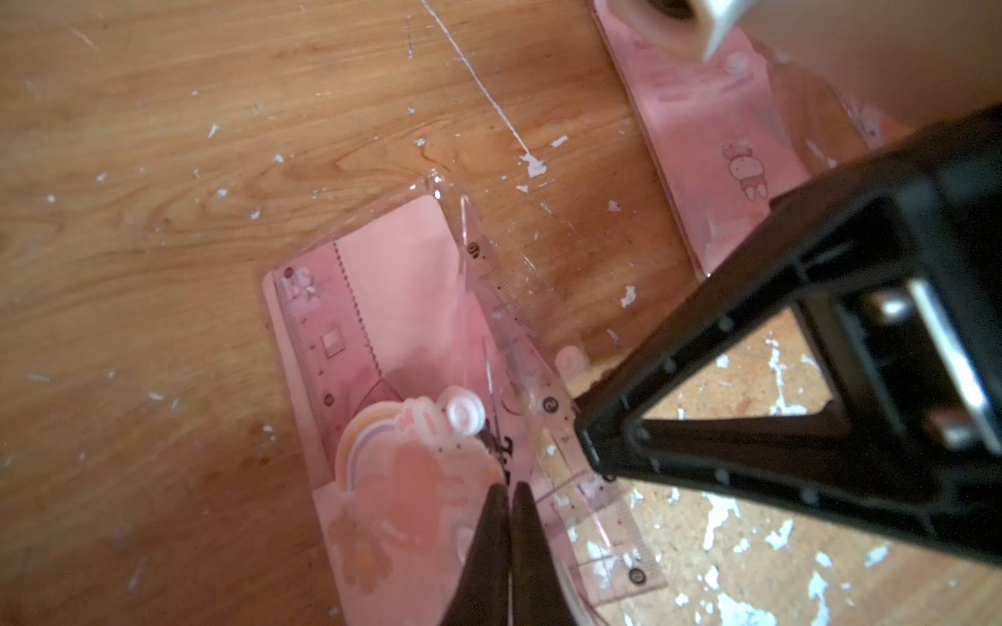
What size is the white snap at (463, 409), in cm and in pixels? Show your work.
Actual size ≈ 1.9 cm
Endpoints: (449, 387), (478, 432)
Apparent size = √((478 − 449)² + (432 − 387)²) = 54 px
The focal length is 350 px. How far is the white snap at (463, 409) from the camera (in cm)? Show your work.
Depth = focal length × actual size ÷ apparent size = 350 × 1.9 ÷ 54 = 12.3 cm
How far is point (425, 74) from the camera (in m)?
0.18
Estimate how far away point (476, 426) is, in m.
0.13
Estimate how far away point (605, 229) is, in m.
0.17
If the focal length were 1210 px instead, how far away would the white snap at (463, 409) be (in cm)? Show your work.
Depth = focal length × actual size ÷ apparent size = 1210 × 1.9 ÷ 54 = 42.6 cm
